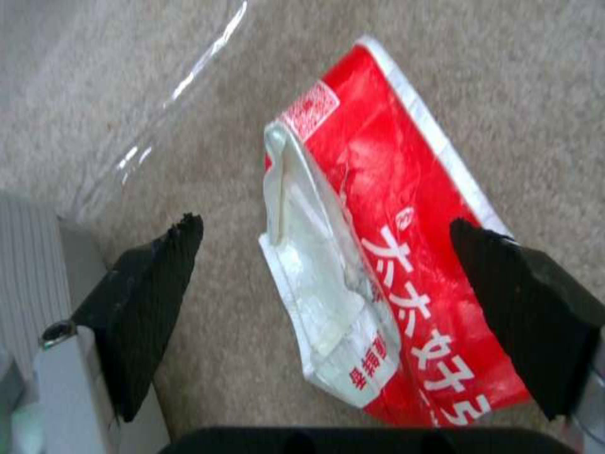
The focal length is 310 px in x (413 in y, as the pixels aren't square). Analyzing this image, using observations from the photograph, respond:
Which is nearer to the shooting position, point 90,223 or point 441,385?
point 441,385

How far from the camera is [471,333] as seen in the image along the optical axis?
0.372 ft

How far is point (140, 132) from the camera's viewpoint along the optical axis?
231 millimetres

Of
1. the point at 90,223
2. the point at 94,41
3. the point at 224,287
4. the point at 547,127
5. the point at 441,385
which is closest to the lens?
the point at 441,385

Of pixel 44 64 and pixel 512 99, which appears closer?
pixel 512 99

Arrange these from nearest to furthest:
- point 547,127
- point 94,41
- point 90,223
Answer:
1. point 547,127
2. point 90,223
3. point 94,41

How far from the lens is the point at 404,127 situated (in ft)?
0.462

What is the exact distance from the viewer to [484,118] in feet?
0.483

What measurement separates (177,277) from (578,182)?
164mm

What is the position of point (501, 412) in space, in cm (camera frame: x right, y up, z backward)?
(8.3, -5.8, -12.8)

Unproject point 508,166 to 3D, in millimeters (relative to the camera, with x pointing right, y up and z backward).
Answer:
(94, 21, -139)

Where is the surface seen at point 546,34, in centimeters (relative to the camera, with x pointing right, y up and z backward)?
(11.6, 7.0, -14.5)

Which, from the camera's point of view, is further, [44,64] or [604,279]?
[44,64]

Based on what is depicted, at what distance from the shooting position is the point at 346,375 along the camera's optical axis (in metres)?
0.125

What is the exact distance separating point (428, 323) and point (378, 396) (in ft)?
0.096

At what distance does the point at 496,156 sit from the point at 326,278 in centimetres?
9.0

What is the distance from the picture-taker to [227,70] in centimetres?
21.2

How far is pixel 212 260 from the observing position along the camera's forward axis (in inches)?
7.28

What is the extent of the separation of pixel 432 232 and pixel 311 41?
120 mm

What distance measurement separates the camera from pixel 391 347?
11.6cm

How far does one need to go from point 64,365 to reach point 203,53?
20.2 cm

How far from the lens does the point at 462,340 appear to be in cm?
11.4

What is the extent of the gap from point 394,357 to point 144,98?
229 millimetres
